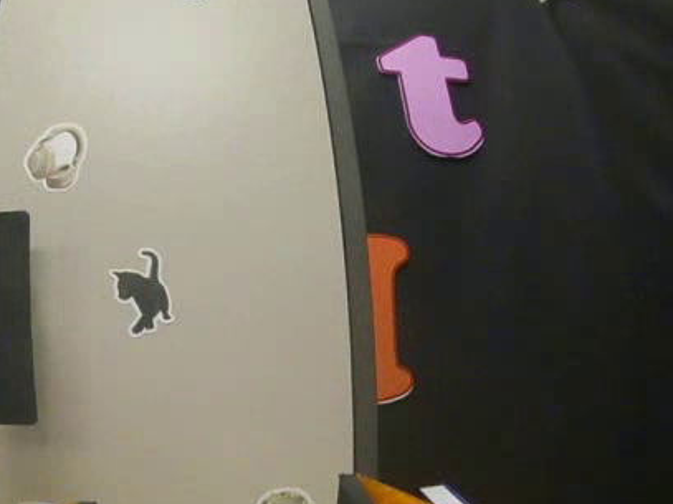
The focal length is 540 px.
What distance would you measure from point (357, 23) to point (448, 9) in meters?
0.231

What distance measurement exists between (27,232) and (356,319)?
236 millimetres

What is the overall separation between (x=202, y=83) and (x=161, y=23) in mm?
76

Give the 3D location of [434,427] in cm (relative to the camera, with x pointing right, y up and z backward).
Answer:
(18.2, -33.6, -86.4)

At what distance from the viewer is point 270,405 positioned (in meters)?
0.339

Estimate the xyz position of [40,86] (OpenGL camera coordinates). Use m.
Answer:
(-0.224, 0.153, -0.349)

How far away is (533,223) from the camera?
0.949 meters

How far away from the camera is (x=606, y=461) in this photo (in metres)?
0.900

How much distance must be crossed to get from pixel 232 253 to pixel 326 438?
0.518 feet

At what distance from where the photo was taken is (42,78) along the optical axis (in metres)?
0.351

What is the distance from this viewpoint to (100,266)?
1.099 feet

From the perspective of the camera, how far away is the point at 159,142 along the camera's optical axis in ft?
1.166

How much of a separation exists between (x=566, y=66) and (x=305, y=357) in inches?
40.53

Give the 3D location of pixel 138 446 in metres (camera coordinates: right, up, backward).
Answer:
(-0.130, -0.153, -0.320)

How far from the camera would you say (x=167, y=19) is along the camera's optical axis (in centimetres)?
37.5

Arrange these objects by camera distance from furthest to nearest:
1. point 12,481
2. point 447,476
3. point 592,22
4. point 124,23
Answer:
1. point 592,22
2. point 447,476
3. point 124,23
4. point 12,481

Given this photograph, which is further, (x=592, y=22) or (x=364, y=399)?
(x=592, y=22)

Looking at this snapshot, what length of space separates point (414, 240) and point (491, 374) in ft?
0.986

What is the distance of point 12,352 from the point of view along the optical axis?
0.966ft

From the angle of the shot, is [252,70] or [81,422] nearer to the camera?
[81,422]

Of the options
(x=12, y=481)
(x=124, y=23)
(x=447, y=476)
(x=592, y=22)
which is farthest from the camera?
(x=592, y=22)

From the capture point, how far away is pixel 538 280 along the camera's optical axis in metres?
0.933
